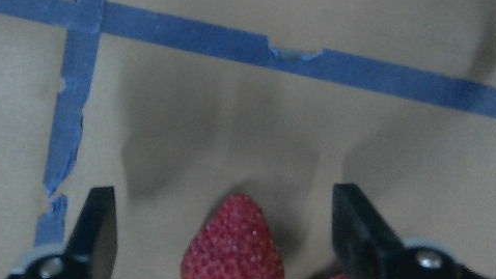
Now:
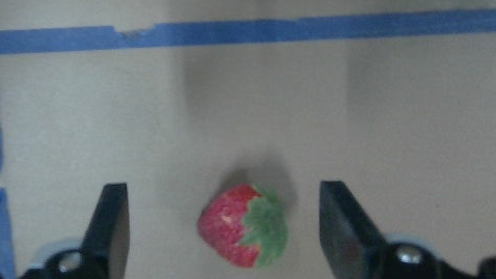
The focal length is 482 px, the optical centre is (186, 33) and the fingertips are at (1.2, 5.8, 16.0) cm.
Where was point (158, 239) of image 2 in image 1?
out of view
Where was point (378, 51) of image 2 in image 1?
out of view
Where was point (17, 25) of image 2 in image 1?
[141, 2]
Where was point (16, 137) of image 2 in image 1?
[99, 142]
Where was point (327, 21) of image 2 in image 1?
out of view
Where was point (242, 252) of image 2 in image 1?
out of view
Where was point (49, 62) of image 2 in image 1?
[169, 61]
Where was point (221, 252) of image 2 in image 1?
out of view
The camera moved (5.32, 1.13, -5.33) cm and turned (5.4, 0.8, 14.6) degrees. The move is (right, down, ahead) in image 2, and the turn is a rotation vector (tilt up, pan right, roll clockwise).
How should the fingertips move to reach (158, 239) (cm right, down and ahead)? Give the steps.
In image 1: out of view, so can't triangulate
Depth by eye ≈ 21.4 cm
Right of the camera = (x - centre x) · depth / focal length = (158 - 186) · 21.4 / 482 = -1.2 cm
Down from the camera = (y - centre y) · depth / focal length = (239 - 33) · 21.4 / 482 = 9.1 cm
Offset = (right, down, depth) - fingertips = (-1.2, 9.1, 21.4) - (1.2, 5.8, 16.0) = (-2.4, 3.3, 5.4) cm
Between the fingers? no
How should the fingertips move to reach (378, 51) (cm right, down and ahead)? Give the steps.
In image 1: out of view, so can't triangulate
Depth by eye ≈ 19.9 cm
Right of the camera = (x - centre x) · depth / focal length = (378 - 186) · 19.9 / 482 = 7.9 cm
Down from the camera = (y - centre y) · depth / focal length = (51 - 33) · 19.9 / 482 = 0.7 cm
Offset = (right, down, depth) - fingertips = (7.9, 0.7, 19.9) - (1.2, 5.8, 16.0) = (6.7, -5.1, 3.9) cm
Between the fingers? no
